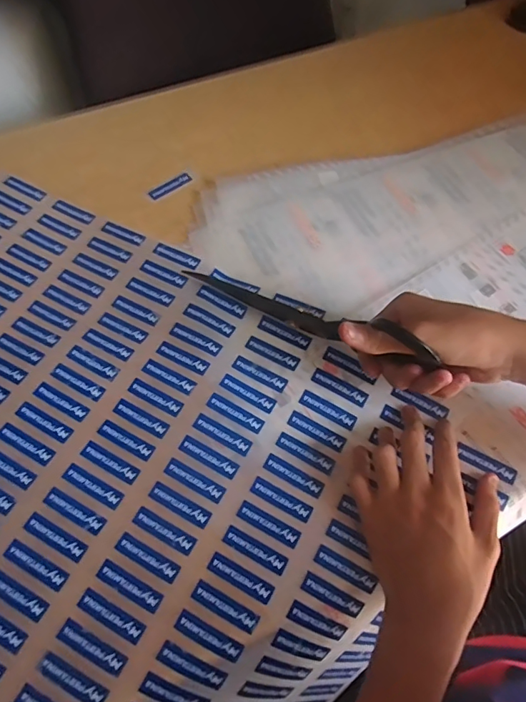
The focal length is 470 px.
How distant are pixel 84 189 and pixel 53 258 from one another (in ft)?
0.30

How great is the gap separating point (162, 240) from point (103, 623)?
1.083 feet

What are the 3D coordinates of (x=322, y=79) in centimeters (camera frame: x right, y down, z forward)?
(7.5, -34.1, 59.7)

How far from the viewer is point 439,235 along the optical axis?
1.552ft

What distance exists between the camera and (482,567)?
0.32 m

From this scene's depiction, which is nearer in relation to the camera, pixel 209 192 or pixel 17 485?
pixel 17 485

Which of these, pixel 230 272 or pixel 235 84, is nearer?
pixel 230 272

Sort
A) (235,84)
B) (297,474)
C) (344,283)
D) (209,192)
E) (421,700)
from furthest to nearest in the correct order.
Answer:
(235,84) → (209,192) → (344,283) → (297,474) → (421,700)

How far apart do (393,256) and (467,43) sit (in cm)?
37.0

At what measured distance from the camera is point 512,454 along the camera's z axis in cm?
39.0

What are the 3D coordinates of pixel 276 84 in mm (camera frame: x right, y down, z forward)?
(17, -331, 589)

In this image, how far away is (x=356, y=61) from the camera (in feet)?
2.01

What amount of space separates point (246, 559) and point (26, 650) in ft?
0.51

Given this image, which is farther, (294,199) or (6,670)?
(294,199)

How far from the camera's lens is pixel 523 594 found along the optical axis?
507 millimetres

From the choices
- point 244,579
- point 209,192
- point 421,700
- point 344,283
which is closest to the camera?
point 421,700

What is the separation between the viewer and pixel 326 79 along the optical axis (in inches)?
23.53

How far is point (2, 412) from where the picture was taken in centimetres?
38.6

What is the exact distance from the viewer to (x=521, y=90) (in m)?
0.59

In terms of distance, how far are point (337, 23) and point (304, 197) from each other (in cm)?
58.9

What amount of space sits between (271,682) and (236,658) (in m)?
0.04

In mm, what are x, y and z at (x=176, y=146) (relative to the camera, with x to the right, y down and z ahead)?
(-98, -230, 535)

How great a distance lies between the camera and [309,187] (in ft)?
1.63
